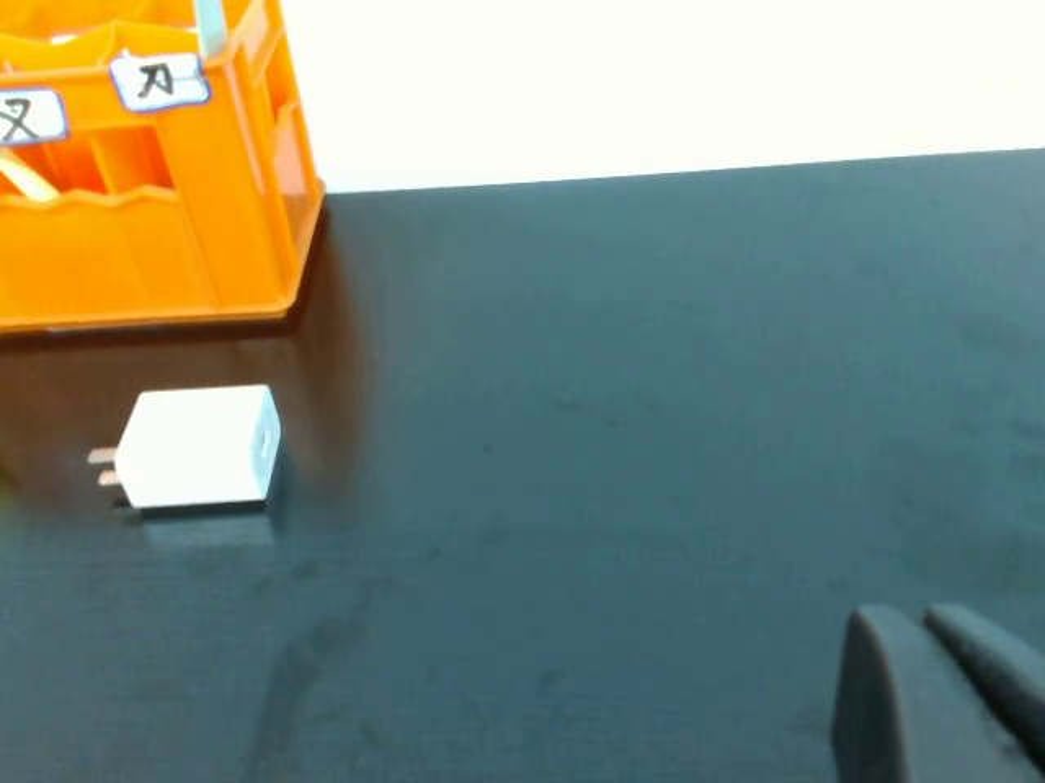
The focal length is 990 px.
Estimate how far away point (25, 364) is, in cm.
50.4
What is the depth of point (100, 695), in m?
0.348
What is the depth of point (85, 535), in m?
0.408
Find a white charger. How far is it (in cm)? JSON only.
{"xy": [196, 449], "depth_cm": 40.4}
